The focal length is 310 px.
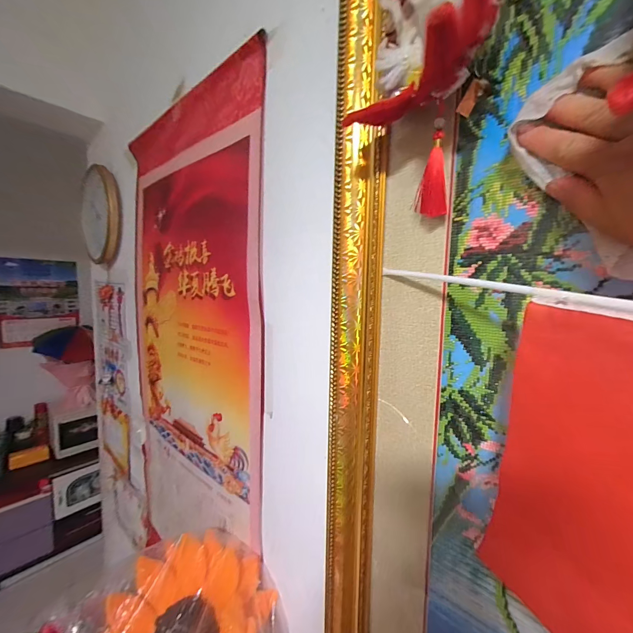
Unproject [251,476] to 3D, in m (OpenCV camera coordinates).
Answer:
(-0.110, 0.272, 0.525)

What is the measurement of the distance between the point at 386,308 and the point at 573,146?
19.3 centimetres

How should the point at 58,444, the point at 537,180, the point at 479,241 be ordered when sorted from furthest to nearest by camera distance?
the point at 58,444
the point at 479,241
the point at 537,180

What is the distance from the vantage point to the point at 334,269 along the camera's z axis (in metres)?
0.355

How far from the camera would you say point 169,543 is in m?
0.530

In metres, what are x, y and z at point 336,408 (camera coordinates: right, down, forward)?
(0.024, 0.110, 0.369)

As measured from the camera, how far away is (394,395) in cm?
33.9

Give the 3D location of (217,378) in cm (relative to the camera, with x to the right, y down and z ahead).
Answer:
(-18.4, 11.5, 57.2)

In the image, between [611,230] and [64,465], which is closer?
[611,230]

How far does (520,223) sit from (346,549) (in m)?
0.408

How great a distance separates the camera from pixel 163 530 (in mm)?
753

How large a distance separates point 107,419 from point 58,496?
3.034ft

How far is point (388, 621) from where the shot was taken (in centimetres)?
51.5

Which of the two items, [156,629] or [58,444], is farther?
[58,444]

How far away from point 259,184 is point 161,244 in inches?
13.88

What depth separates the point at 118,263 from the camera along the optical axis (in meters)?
0.869

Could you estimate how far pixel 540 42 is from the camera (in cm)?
23.6

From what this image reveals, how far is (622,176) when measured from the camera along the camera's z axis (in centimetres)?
19.1

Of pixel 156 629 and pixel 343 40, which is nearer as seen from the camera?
pixel 343 40

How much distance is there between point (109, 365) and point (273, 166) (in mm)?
882

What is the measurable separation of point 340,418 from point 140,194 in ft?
2.344

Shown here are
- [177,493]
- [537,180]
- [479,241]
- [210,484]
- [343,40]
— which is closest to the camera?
[537,180]

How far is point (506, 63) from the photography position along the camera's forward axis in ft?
0.823
